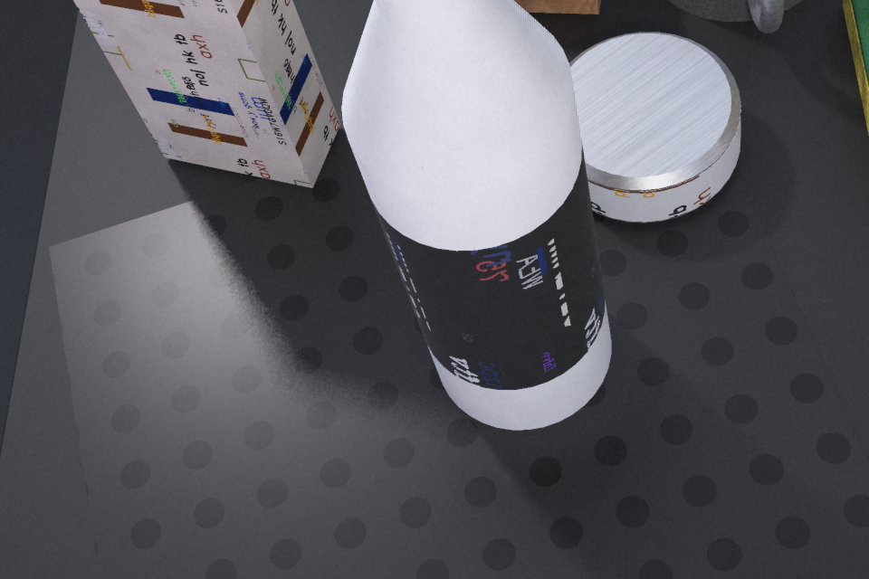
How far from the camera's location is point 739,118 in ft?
2.13

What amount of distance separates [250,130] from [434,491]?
185 mm

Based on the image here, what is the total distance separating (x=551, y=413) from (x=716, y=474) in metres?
0.07

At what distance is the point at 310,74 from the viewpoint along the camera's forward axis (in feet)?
2.22

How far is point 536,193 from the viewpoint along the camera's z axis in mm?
484

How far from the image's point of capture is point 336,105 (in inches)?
28.76

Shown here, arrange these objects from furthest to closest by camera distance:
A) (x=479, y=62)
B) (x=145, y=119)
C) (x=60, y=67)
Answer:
(x=60, y=67) > (x=145, y=119) > (x=479, y=62)

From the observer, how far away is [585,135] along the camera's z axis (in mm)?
653

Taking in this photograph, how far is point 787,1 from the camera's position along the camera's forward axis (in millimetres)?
707

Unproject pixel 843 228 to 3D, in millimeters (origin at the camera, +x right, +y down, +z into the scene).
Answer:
(178, -27, 651)

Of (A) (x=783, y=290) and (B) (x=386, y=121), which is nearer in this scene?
(B) (x=386, y=121)

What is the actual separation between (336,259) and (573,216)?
19.3 cm

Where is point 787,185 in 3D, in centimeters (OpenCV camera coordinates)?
(15.7, -4.6, 66.6)

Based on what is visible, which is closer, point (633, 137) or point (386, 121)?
point (386, 121)

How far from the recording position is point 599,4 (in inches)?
28.68

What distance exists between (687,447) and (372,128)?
22.2 cm

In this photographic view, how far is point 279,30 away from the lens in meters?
0.64

